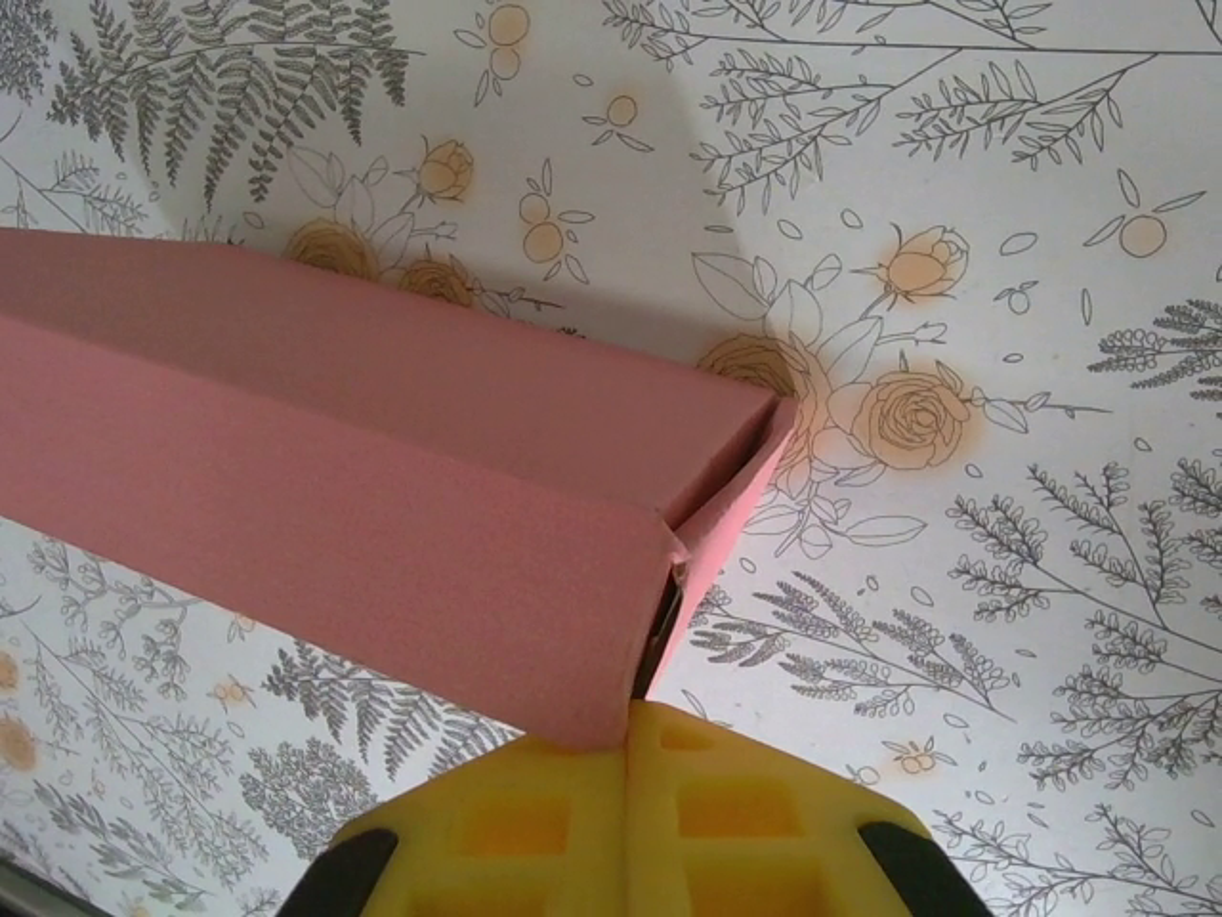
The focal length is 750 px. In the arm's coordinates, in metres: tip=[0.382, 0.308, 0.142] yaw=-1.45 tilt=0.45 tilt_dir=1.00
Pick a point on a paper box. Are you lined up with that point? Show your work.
Paper box: pixel (461, 497)
Spot straight below the gripper: (777, 515)
Gap right in the image ≈ -0.016 m
Gap up in the image ≈ 0.032 m
Image right, in the arm's axes = (cos(yaw), sin(yaw)) = (cos(-1.45), sin(-1.45)) = (0.121, -0.993)
Image up, in the arm's axes = (-sin(yaw), cos(yaw)) = (0.993, 0.121)
Move = gap right × image right + gap up × image up = -0.016 × (0.121, -0.993) + 0.032 × (0.993, 0.121) = (0.030, 0.020) m
Goal = tip + move = (0.382, 0.308) + (0.030, 0.020) = (0.412, 0.328) m
Distance to move = √(0.030² + 0.020²) = 0.036 m
Lined up (within 0.02 m)? 0.036 ≥ 0.02, so no
